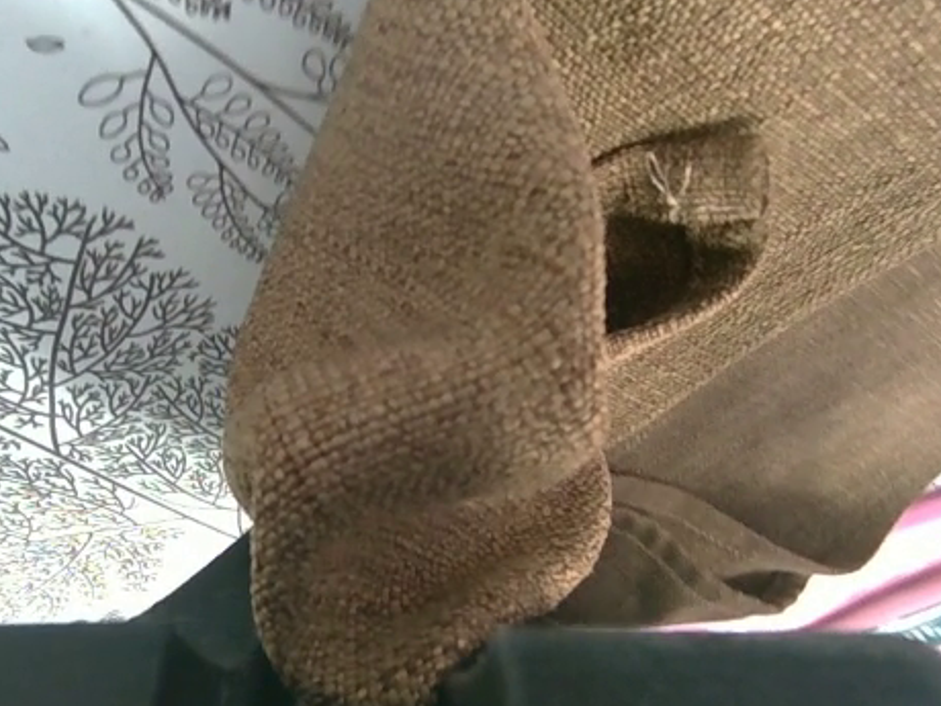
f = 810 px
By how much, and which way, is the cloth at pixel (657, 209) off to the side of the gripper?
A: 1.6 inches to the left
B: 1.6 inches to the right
B: 1.6 inches to the right
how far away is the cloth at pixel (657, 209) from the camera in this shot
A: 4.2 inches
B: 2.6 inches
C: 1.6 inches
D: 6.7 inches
A: 4.2 inches
